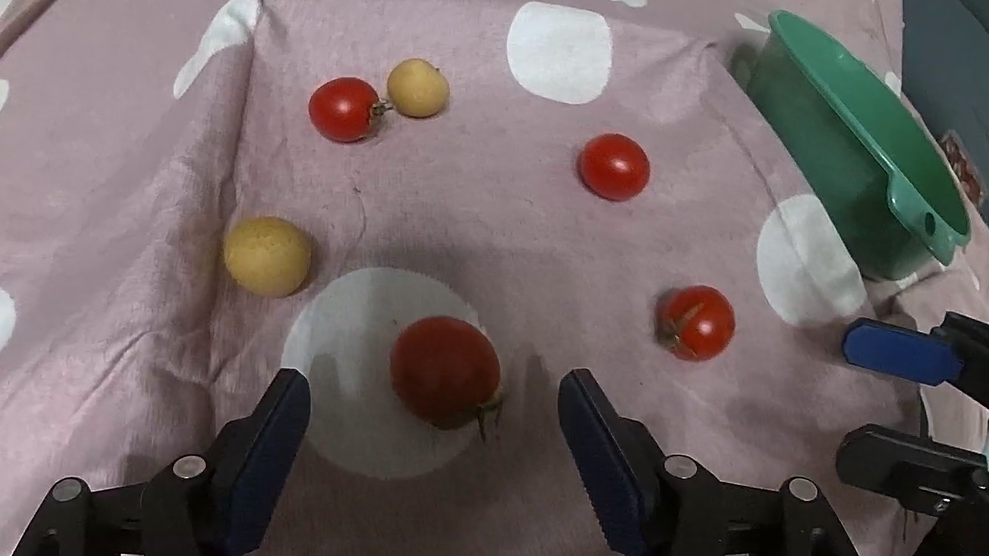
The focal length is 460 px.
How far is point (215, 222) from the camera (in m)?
0.136
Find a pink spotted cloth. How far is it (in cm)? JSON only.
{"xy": [45, 313], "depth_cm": 12.1}
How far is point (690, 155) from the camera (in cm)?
20.9
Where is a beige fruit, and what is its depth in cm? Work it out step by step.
Location: (267, 253)
Edge pixels: (262, 295), (272, 217)
Apparent size = √((272 − 262)² + (295 − 217)²) = 79 px
Physical size ≈ 2.4 cm
Distance = focal length × physical size / apparent size = 460 × 2.4 / 79 = 14.0 cm
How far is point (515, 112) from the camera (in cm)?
21.4
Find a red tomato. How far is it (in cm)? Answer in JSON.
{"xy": [695, 320], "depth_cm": 13.8}
